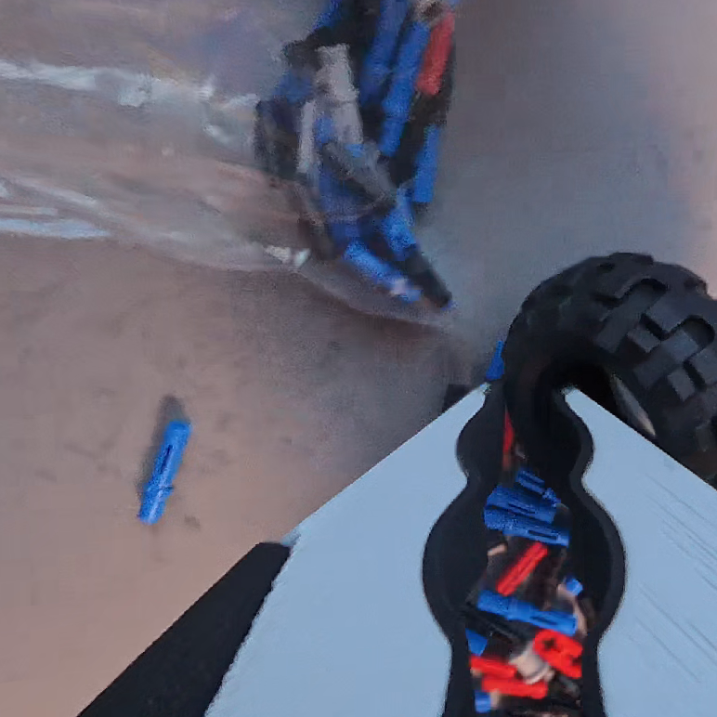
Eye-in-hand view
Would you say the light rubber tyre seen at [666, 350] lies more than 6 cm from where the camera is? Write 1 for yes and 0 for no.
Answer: 1
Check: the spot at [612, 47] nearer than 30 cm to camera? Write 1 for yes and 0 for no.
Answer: 1
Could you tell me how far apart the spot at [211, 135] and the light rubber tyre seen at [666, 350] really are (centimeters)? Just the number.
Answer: 10.6
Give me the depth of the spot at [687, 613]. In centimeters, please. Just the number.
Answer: 7.5
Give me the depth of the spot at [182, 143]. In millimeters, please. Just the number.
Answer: 177
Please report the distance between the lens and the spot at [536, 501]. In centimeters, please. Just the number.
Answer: 16.0
